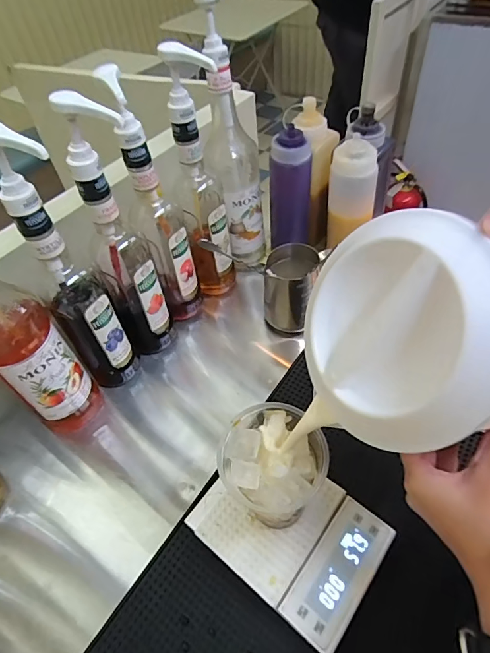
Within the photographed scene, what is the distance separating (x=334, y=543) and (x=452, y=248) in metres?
0.33

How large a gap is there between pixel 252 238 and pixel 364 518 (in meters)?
0.45

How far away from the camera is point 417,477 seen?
29.3 cm

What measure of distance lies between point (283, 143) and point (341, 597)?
1.794ft

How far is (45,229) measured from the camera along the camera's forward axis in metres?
0.42

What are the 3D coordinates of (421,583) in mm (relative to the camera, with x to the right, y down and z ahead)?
(175, 254, 416)

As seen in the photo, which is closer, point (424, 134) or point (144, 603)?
point (144, 603)

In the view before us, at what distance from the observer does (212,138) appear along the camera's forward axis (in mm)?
585

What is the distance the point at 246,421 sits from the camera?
377 mm

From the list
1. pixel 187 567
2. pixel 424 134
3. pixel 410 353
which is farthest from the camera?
pixel 424 134

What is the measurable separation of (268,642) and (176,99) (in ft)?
1.94

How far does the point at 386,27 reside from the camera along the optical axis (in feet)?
3.71

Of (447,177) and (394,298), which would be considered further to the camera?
(447,177)

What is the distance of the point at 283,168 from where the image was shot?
0.59 metres

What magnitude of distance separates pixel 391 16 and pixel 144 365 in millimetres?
1145

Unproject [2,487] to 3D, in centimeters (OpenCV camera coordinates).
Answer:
(-31.4, 20.7, 53.4)

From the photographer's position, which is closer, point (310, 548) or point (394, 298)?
point (394, 298)

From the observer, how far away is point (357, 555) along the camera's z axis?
0.42 m

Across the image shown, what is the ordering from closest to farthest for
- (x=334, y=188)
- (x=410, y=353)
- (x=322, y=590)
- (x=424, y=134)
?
1. (x=410, y=353)
2. (x=322, y=590)
3. (x=334, y=188)
4. (x=424, y=134)

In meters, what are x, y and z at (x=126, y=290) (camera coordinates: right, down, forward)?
(-0.159, -0.049, 0.547)

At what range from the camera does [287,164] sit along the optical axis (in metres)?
0.58

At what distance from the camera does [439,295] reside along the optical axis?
24.3 cm

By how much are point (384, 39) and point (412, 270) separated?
4.167 ft
